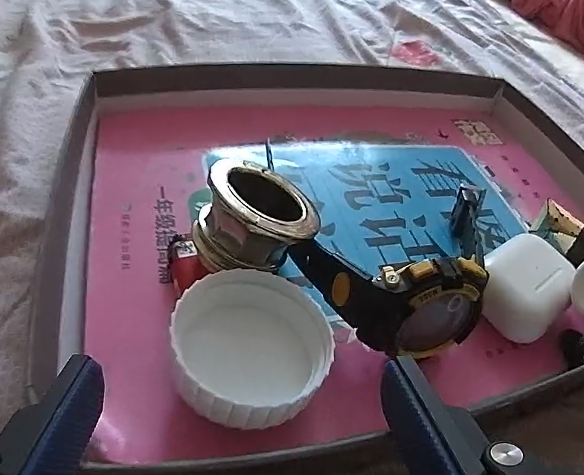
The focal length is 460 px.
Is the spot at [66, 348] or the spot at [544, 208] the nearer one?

spot at [66, 348]

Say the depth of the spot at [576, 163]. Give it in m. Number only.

0.265

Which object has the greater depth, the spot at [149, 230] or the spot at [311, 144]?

spot at [311, 144]

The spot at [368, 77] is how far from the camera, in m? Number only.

0.295

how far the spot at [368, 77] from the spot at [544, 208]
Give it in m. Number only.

0.144

